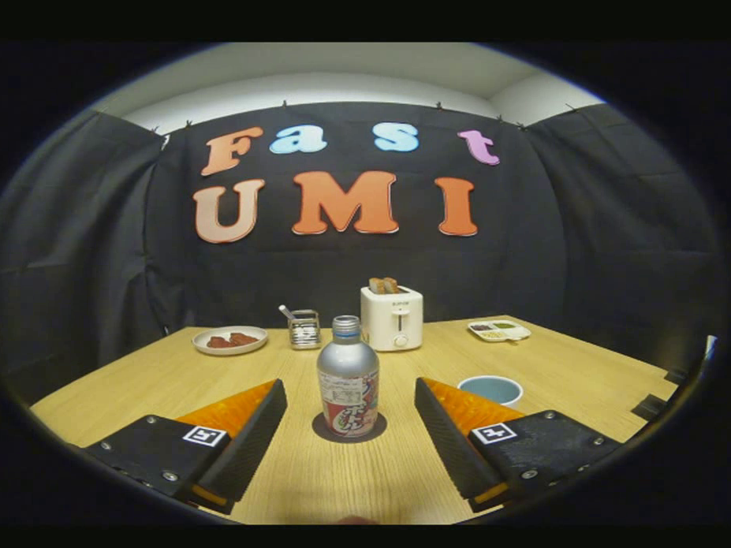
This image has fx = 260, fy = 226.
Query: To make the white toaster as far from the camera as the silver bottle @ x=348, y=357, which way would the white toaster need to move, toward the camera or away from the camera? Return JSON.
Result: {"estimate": "toward the camera"}
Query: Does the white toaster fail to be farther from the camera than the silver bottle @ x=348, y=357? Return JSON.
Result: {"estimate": "no"}
